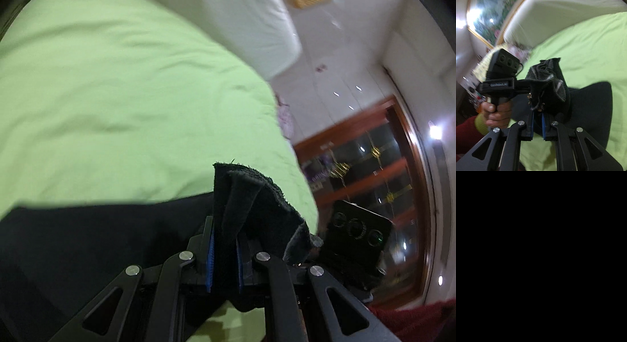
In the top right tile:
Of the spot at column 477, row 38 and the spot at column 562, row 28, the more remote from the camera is the spot at column 477, row 38.
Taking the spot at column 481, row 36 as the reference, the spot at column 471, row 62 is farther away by 974mm.
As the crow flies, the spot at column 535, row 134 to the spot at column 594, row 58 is 270mm.
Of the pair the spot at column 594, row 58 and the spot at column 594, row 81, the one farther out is the spot at column 594, row 58.
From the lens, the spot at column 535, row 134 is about 181mm away.
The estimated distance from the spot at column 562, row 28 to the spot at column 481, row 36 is 1558mm.
